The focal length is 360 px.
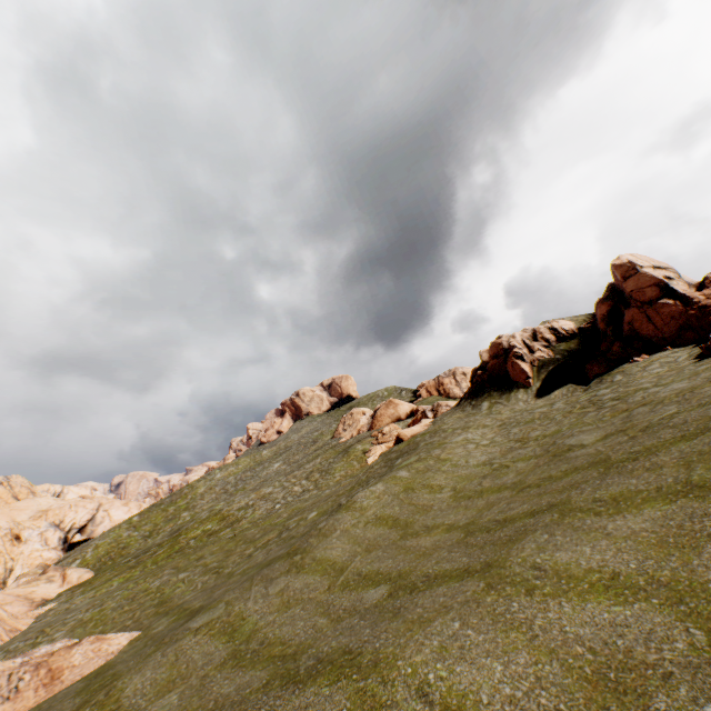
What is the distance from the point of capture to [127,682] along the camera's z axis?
30.1 ft

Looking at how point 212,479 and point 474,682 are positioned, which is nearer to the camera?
point 474,682

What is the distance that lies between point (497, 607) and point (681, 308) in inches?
1050

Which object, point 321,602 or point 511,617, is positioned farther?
point 321,602

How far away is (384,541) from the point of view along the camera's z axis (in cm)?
1266

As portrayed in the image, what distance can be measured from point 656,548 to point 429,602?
398 cm

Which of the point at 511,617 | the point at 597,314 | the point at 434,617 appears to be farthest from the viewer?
the point at 597,314

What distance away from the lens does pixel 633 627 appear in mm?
4496

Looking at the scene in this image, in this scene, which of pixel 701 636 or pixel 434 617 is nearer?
pixel 701 636

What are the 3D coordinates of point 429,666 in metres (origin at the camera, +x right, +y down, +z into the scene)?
(1.02, 4.27, 4.89)

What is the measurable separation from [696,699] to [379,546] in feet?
32.8

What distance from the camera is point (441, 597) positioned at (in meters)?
6.76

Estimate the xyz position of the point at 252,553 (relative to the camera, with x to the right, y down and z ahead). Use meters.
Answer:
(-6.73, 12.99, 23.28)

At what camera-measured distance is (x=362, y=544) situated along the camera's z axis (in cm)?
1291

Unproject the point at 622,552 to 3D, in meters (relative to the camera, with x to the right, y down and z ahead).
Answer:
(4.55, 3.36, 6.05)

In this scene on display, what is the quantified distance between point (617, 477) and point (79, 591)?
51678 millimetres

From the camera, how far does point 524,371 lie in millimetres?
29281

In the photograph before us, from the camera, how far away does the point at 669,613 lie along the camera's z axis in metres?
4.48

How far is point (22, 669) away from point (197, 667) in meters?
10.3

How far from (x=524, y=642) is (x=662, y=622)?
1.67m

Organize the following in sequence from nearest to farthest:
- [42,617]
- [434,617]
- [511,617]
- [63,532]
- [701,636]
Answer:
1. [701,636]
2. [511,617]
3. [434,617]
4. [42,617]
5. [63,532]

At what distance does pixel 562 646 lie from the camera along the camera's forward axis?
4.57m

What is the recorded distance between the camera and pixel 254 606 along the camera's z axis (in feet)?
36.2
